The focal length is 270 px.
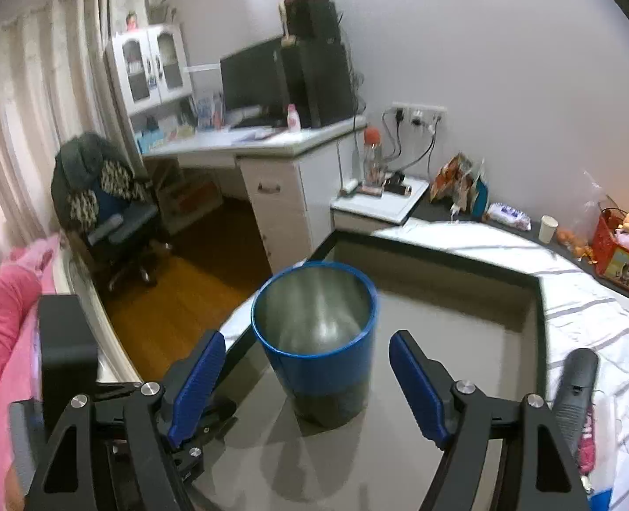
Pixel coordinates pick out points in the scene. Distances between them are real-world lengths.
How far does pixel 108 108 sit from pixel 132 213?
91.4 cm

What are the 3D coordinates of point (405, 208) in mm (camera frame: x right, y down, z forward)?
(340, -178, 967)

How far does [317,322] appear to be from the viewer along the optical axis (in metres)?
0.161

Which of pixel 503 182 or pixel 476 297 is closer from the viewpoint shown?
pixel 476 297

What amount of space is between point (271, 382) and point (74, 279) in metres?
1.434

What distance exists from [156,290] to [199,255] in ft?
1.263

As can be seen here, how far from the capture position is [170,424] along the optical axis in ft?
0.189

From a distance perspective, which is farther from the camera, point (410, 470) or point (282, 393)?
point (282, 393)

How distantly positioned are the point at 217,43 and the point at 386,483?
2093mm

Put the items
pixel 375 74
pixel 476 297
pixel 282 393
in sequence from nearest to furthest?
pixel 282 393 < pixel 476 297 < pixel 375 74

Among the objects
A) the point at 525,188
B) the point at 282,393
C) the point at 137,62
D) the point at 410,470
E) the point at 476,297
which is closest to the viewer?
the point at 410,470

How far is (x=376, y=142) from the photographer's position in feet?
3.337

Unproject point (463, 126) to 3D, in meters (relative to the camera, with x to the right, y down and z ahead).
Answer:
(0.604, -0.525, 0.883)

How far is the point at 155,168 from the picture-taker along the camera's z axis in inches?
69.03

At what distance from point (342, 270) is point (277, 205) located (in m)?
0.914

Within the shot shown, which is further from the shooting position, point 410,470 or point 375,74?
point 375,74

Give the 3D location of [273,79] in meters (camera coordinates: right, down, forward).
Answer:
(-0.188, -0.848, 1.090)

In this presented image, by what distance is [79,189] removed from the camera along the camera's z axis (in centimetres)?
119.8

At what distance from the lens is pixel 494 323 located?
22.6cm

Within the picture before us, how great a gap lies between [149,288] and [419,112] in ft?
5.825

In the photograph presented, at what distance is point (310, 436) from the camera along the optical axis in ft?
0.569

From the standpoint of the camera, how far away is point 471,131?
87.5 cm

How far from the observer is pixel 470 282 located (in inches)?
9.40
